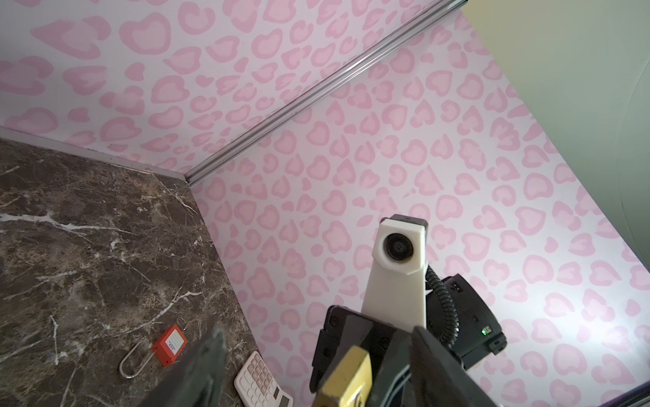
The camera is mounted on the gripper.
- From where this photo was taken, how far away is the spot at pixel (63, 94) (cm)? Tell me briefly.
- 38.4cm.
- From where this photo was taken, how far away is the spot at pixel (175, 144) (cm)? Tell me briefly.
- 63.8cm.
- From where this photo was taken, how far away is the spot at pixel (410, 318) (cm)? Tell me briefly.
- 19.4cm.
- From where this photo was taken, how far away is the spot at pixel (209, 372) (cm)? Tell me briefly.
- 7.2cm.
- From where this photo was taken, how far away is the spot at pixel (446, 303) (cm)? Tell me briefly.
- 23.8cm.
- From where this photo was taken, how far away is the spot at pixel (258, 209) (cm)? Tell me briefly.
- 79.5cm.
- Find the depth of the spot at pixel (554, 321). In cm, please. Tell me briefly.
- Depth: 68.3cm.
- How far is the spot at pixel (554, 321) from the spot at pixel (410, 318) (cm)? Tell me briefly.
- I'd say 73.2cm.
